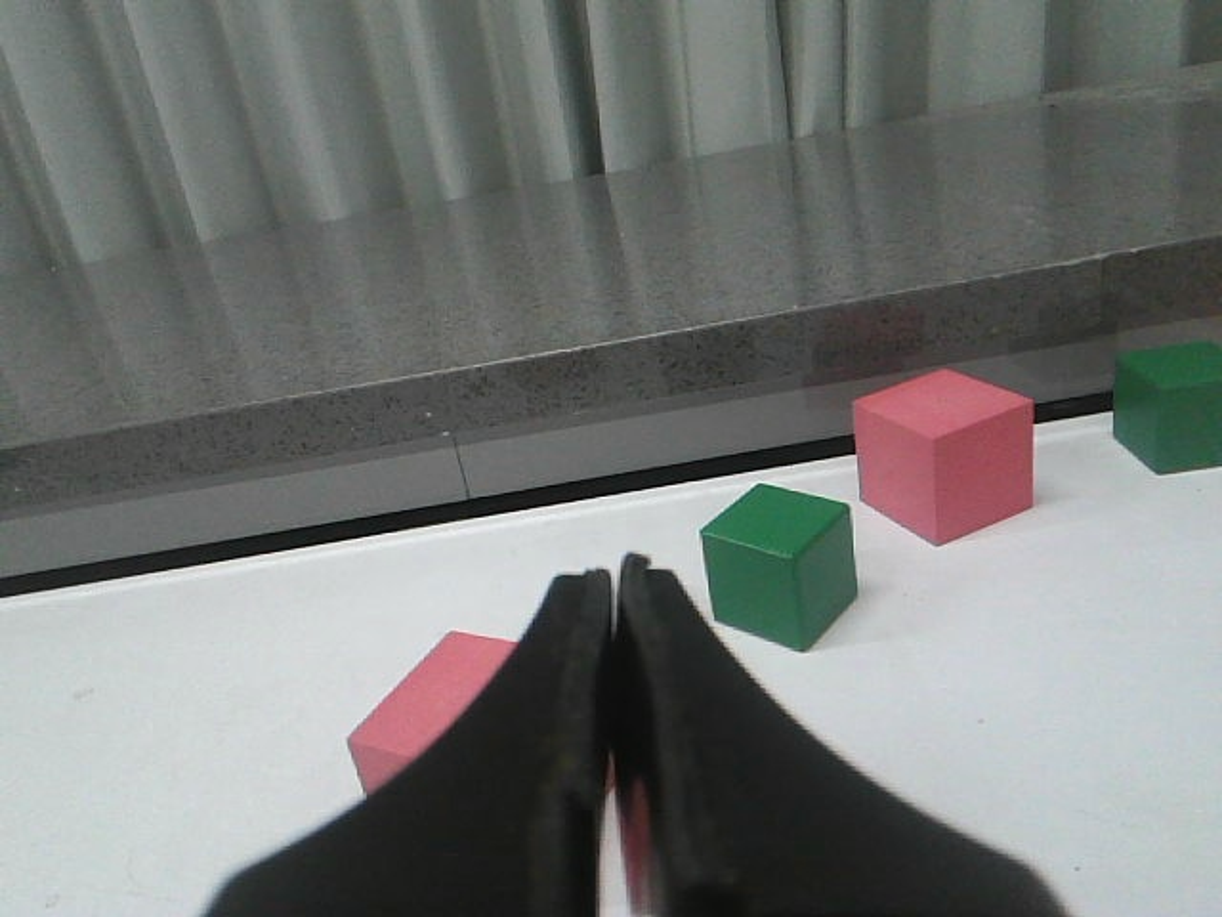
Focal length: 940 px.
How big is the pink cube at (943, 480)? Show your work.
True span ~ 9.1 cm
Opposite edges: (943, 369), (943, 541)
Apparent span = 541 - 369 = 172 px
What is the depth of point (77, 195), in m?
1.016
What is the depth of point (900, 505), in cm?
47.2
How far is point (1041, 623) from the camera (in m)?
0.397
